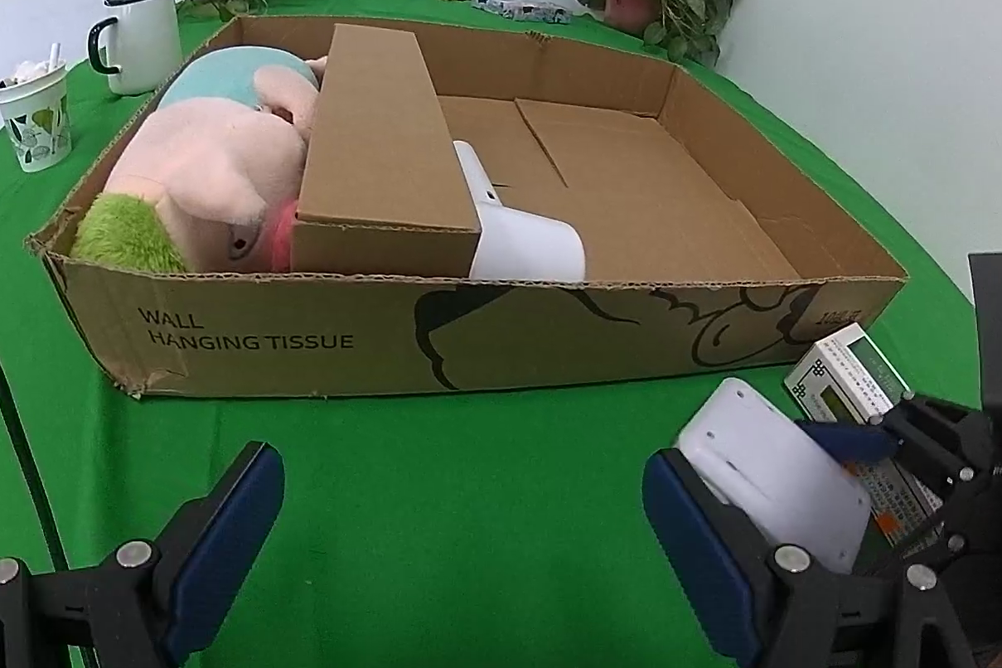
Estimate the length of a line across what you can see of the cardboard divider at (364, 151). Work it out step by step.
Actual size ≈ 5.9 cm
Edge pixels: (309, 144), (457, 163)
Size in the image = √((457 − 309)² + (163 − 144)²) = 149 px
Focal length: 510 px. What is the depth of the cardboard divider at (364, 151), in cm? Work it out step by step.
Depth = focal length × actual size ÷ size in the image = 510 × 5.9 ÷ 149 = 20.2 cm
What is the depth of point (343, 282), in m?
0.159
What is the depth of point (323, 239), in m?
0.155
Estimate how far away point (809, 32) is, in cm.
69.3
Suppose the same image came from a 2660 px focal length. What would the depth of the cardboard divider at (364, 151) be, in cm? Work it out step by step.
Depth = focal length × actual size ÷ size in the image = 2660 × 5.9 ÷ 149 = 105.3 cm
